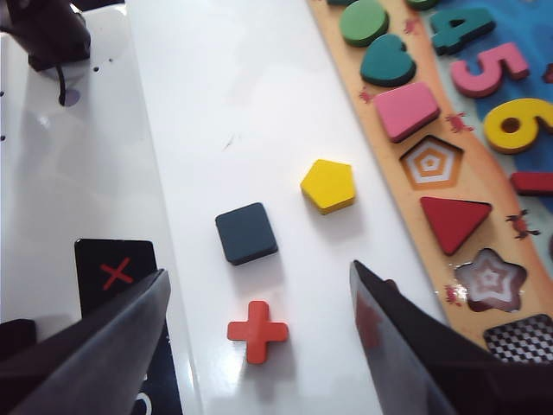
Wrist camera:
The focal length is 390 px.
What is the range offset of the cube at (246, 232) behind pixel (112, 367) (centimeters)? Leave out the unit.
=> 15.9
I'd like to know the distance between the cube at (246, 232) and pixel (241, 38). (in centimeters) Leave out the unit.
=> 16.0
Compute the depth of pixel (266, 342) in camera coordinates. (in centimeters) Leave out the unit.
=> 23.4
How far back from the lens is pixel (222, 277) (centimeters)? Leave out the unit.
=> 26.4
Estimate how far pixel (434, 360) lies from pixel (112, 367) in the physical scene. (in centimeters) Leave out the unit.
=> 6.8
In this picture, how far from the camera is pixel (184, 366) (centimeters)? Leave out the unit.
=> 26.2
What depth would a depth sensor at the camera report for pixel (241, 38) (centimeters)? Leave out the unit.
=> 30.8
Taking 15 centimeters as the threshold, is pixel (98, 221) beyond it from the camera?
=> Yes
